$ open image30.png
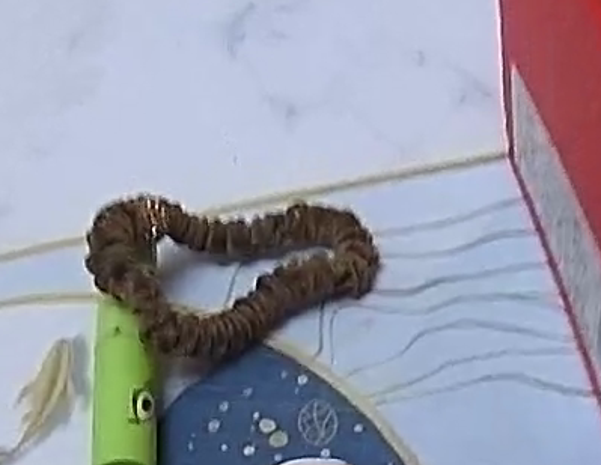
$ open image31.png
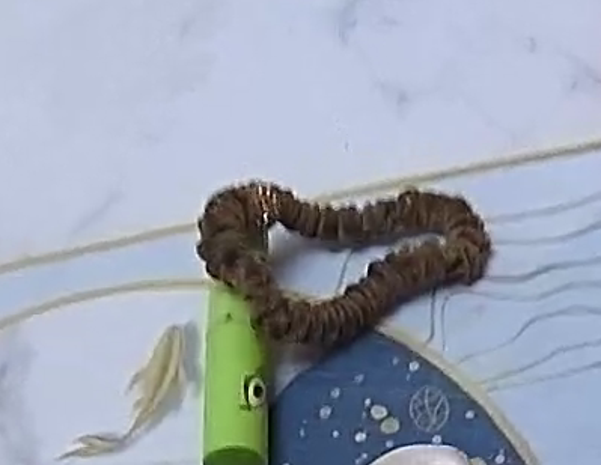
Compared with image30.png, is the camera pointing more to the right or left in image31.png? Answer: left
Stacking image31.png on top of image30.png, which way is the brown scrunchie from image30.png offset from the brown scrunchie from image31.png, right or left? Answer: left
